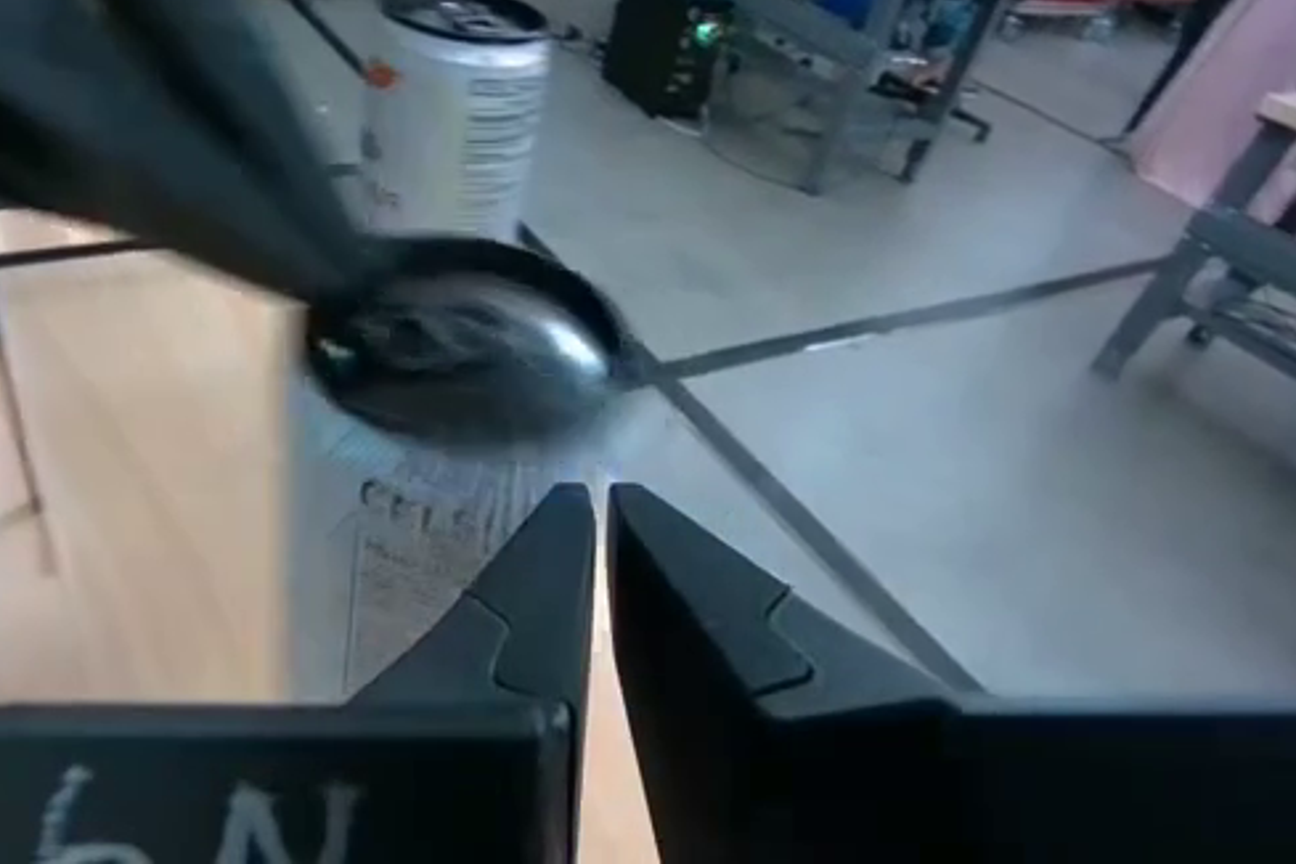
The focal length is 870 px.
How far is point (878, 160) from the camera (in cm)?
351.7
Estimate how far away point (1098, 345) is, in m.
2.624
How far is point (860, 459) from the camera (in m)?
1.995
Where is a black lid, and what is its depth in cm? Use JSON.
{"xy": [451, 11], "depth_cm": 26.6}
